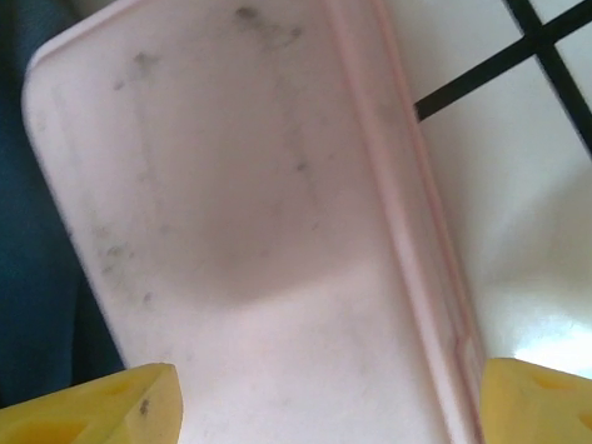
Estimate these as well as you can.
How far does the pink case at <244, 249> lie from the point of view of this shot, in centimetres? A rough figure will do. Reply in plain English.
The estimated depth of the pink case at <244, 249> from the camera is 10 cm.
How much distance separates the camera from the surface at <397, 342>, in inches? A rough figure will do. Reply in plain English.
From the viewpoint of this photo, the surface at <397, 342> is 4 in away.
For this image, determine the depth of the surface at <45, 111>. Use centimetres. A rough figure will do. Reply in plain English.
The camera sees the surface at <45, 111> at a depth of 12 cm.
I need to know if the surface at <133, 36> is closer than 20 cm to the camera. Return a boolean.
True
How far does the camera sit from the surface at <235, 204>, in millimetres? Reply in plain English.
The surface at <235, 204> has a depth from the camera of 99 mm.
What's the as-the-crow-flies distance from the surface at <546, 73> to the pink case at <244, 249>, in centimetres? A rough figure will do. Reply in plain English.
The distance of the surface at <546, 73> from the pink case at <244, 249> is about 7 cm.
